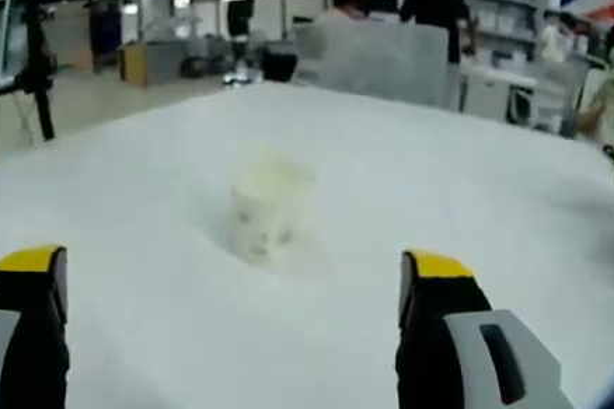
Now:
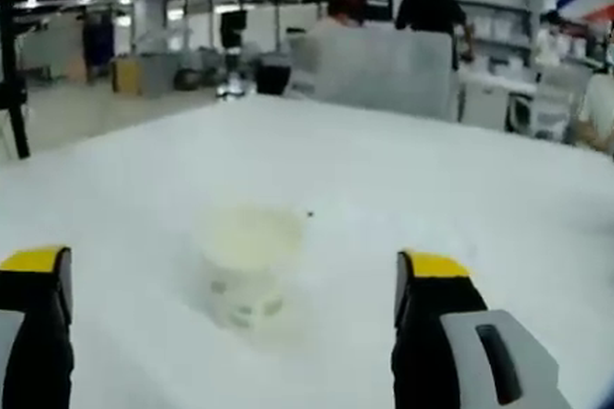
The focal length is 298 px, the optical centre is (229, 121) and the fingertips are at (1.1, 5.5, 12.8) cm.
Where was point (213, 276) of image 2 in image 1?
[239, 211]
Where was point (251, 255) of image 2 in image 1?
[269, 194]
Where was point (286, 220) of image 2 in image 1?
[294, 173]
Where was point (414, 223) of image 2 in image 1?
[407, 203]
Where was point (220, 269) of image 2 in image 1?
[243, 205]
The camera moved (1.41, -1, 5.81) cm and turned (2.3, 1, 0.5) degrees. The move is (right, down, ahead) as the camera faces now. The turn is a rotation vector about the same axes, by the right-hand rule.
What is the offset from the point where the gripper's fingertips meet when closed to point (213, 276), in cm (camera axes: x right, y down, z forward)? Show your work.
In image 1: (239, 211)
Lens distortion: too large to triangulate
Depth: about 15.8 cm
Right of the camera: about -0.9 cm
Down from the camera: about 9.1 cm
From the fingertips = (right, down, depth) - fingertips = (-0.9, 9.1, 15.8) - (1.1, 5.5, 12.8) = (-2.0, 3.6, 3.0) cm
Between the fingers? no
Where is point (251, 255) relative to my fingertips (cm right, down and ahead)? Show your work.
In image 1: (269, 194)
Lens distortion: too large to triangulate
Depth: about 15.6 cm
Right of the camera: about 1.3 cm
Down from the camera: about 7.6 cm
From the fingertips = (right, down, depth) - fingertips = (1.3, 7.6, 15.6) - (1.1, 5.5, 12.8) = (0.2, 2.1, 2.8) cm
Between the fingers? no
